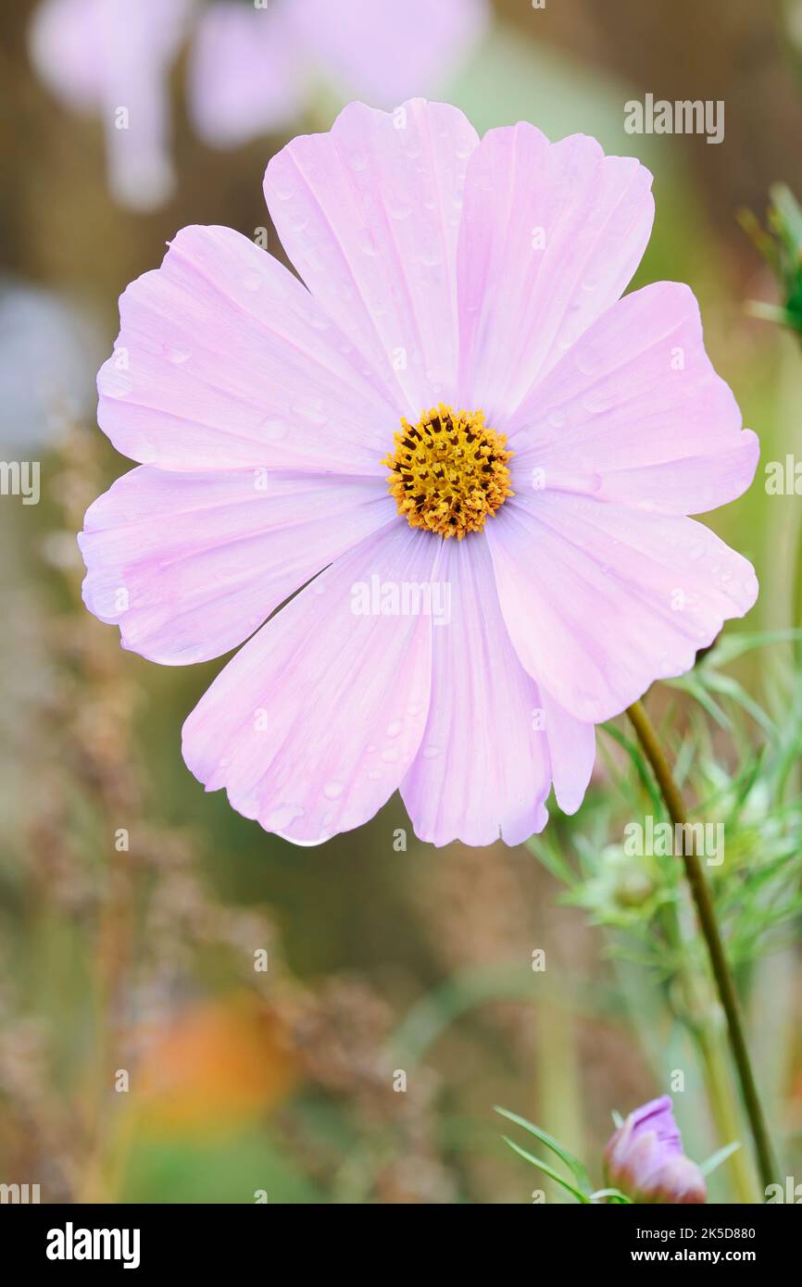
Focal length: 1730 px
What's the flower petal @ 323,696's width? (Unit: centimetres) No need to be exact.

2cm

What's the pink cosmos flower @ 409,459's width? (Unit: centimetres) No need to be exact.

8cm

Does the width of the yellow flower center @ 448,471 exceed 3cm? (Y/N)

N

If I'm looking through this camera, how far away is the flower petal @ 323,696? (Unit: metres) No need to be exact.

0.19m

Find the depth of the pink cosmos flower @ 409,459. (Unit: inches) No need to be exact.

7in

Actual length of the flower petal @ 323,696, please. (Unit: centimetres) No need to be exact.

4cm

